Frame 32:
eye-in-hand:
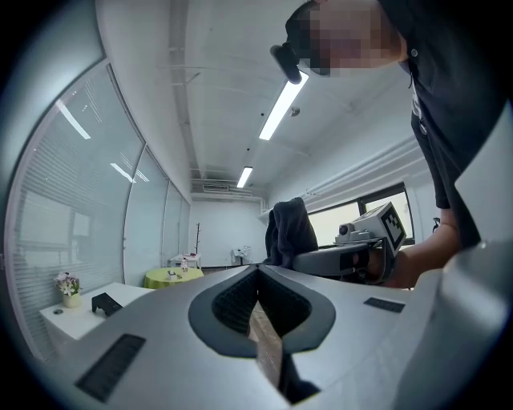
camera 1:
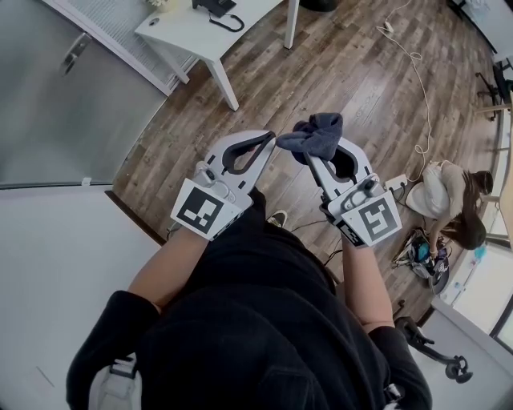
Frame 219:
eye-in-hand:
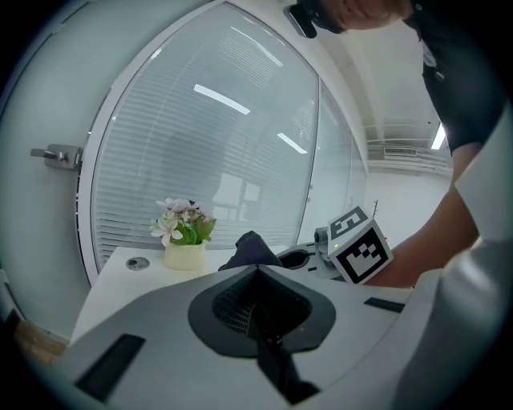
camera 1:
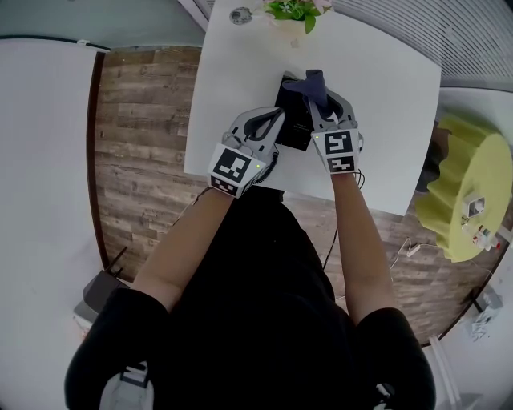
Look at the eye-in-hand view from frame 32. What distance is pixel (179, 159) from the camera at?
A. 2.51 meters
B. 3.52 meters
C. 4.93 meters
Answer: A.
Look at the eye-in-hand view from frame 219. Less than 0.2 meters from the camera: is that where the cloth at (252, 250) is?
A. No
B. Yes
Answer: B.
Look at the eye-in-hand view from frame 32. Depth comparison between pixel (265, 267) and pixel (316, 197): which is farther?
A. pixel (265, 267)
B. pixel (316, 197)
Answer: B.
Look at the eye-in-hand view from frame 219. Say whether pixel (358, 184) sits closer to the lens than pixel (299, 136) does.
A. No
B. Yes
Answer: A.
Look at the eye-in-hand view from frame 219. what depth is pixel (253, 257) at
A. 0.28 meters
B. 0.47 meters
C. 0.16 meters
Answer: C.
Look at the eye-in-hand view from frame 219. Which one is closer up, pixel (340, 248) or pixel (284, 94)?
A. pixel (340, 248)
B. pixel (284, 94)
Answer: A.
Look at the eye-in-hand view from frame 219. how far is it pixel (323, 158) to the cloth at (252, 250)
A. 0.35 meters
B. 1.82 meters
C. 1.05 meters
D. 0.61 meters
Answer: C.
